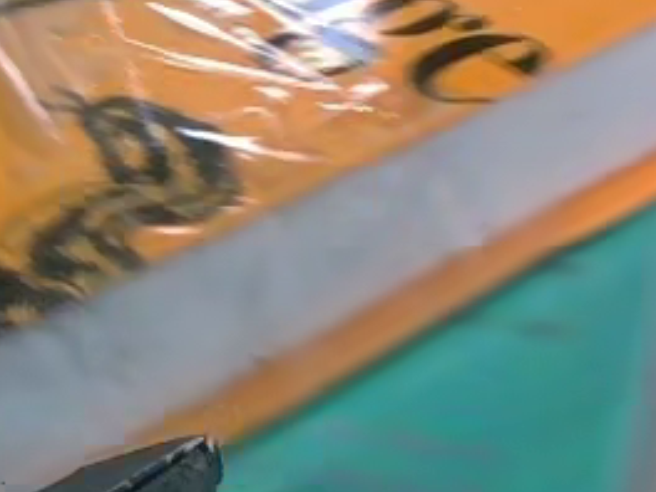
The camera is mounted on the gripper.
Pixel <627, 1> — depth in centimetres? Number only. 15.8
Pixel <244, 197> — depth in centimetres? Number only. 13.5
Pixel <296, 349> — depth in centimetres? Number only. 14.4
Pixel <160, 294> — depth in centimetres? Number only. 13.0
